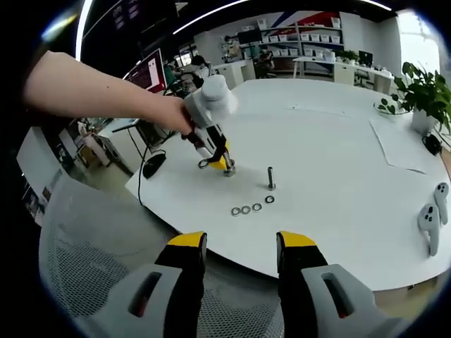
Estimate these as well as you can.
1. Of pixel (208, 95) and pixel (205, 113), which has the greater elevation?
Pixel (208, 95)
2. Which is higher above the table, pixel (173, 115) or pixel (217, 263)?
Pixel (173, 115)
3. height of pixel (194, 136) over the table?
5.8 inches
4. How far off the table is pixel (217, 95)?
8.2 inches
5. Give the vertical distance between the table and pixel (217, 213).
0.0 inches
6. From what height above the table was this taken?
10.4 inches
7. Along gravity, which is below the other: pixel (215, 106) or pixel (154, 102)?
Pixel (215, 106)
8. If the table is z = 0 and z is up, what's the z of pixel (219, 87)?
8.7 inches
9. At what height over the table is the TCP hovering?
5.3 inches
